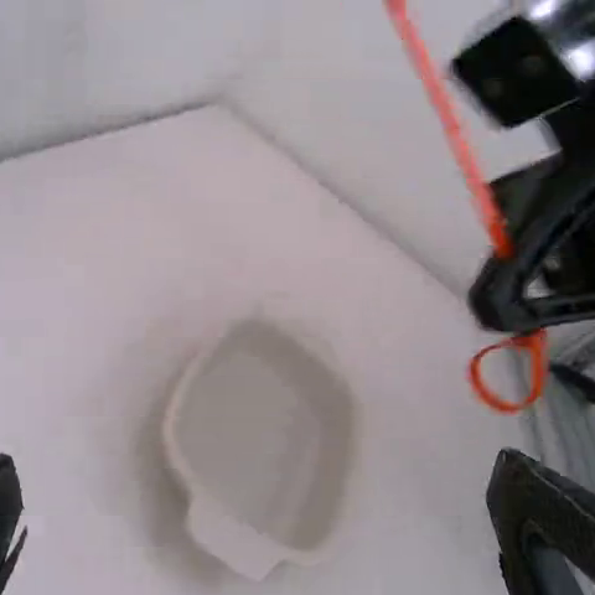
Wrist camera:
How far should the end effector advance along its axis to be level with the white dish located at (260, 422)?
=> 24.0 centimetres
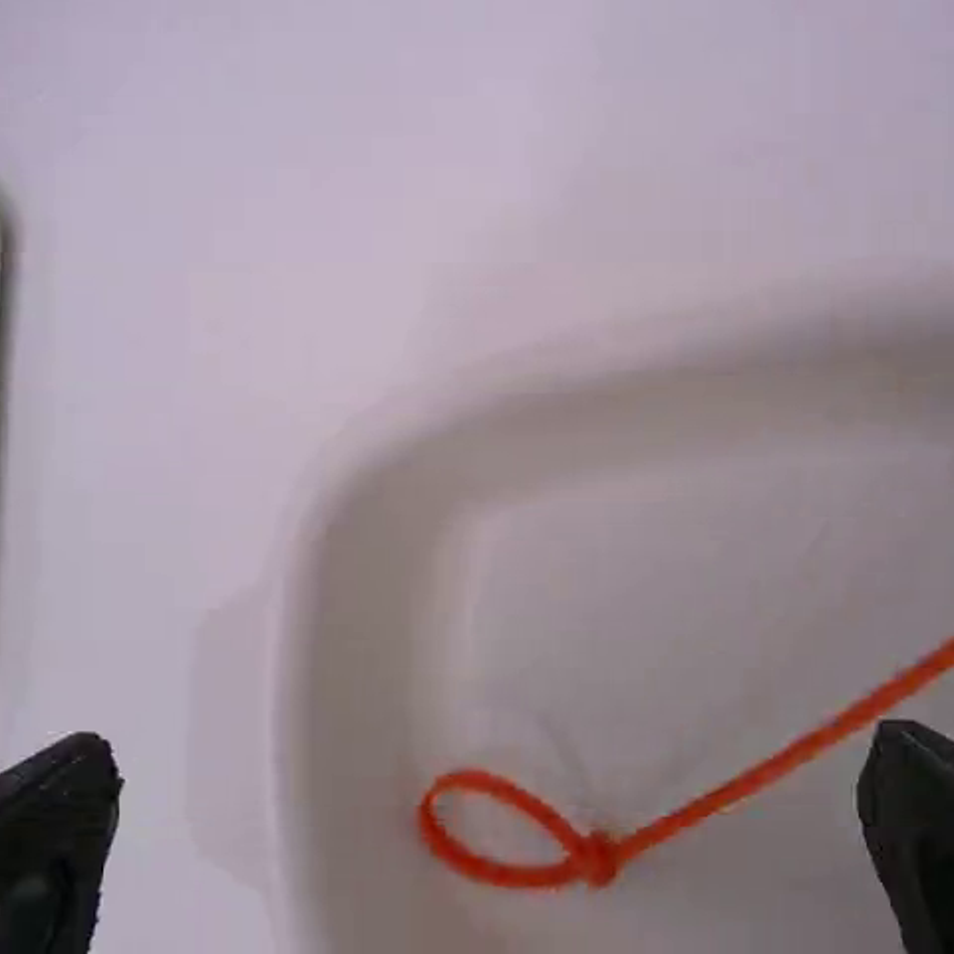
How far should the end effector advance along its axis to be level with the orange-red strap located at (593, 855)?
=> 4.8 centimetres
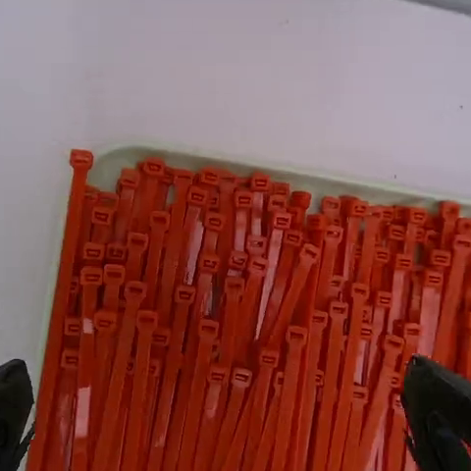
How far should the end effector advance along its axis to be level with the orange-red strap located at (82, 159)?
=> 10.1 centimetres
